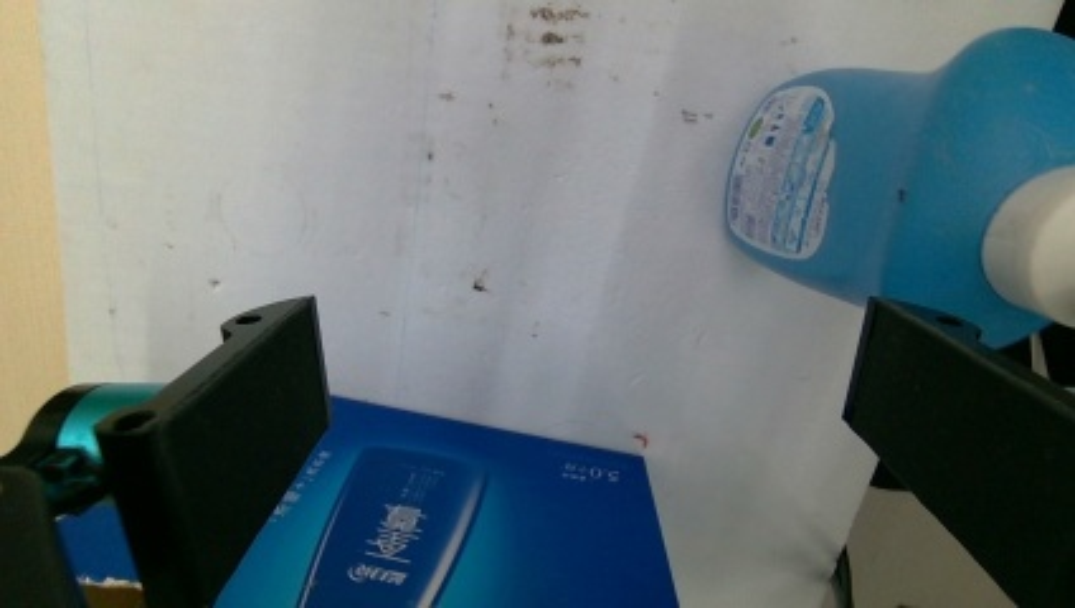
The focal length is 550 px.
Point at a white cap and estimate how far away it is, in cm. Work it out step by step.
Pixel: (1028, 247)
Opposite edges: (1028, 183), (1028, 307)
Span in the image = 307 - 183 = 124 px
Real span: about 2.7 cm
Distance from the camera = focal length * real span / span in the image = 550 * 2.7 / 124 = 12.0 cm
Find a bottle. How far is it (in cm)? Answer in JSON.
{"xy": [901, 191], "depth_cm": 14.0}
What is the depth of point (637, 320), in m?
0.31
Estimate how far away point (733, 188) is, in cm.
27.4
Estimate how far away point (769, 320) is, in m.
0.31
